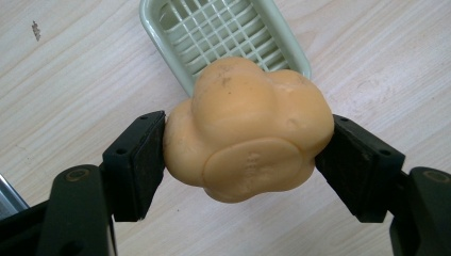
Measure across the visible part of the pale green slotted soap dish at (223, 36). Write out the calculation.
Actual span: about 10.1 cm
Opposite edges: (157, 48), (300, 48)
Apparent span = 300 - 157 = 143 px
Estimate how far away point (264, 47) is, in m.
0.182
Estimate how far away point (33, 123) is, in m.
0.205
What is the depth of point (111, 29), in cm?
19.5
